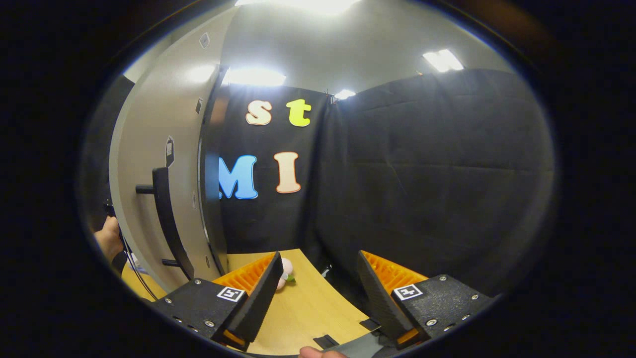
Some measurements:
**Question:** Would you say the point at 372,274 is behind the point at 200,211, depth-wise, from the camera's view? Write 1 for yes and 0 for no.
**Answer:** 0

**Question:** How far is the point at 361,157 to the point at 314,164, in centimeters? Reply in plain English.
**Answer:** The Euclidean distance from the point at 361,157 to the point at 314,164 measures 38.1 cm.

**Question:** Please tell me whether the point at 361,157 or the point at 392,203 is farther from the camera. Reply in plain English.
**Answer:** Comparing the point at 392,203 and the point at 361,157, the more distant object is the point at 361,157.

